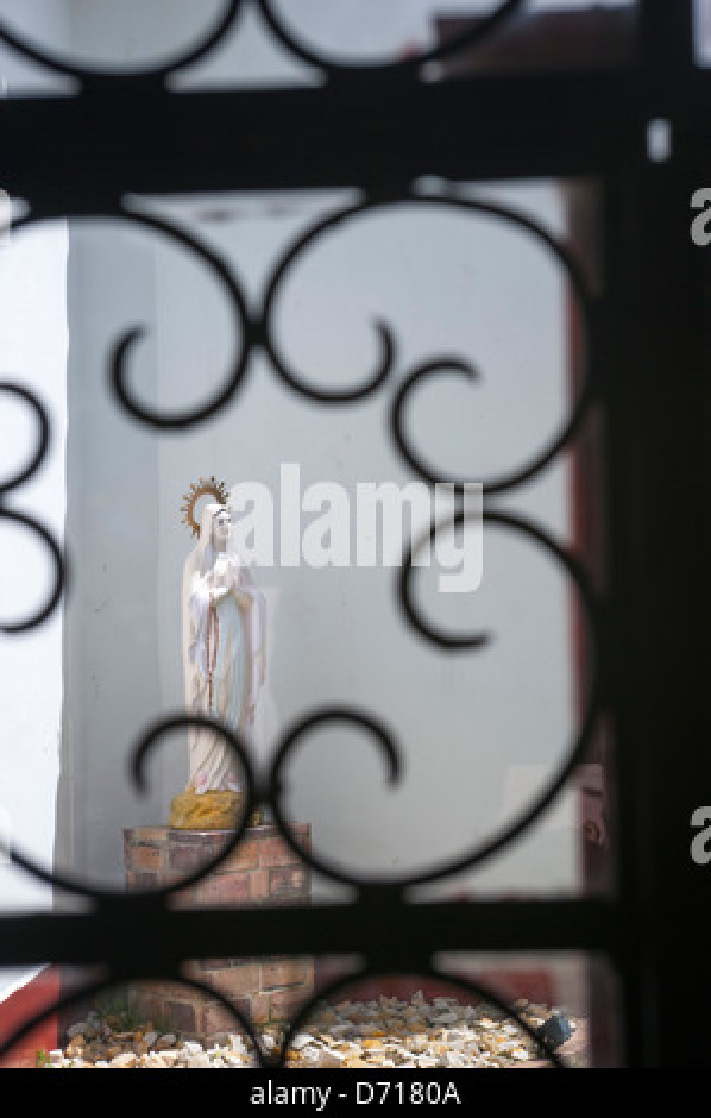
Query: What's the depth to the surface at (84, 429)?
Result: That's 5.79 m.
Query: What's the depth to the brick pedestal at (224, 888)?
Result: That's 4.94 m.
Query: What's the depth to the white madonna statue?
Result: That's 4.96 m.
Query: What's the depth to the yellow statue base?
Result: That's 4.91 m.
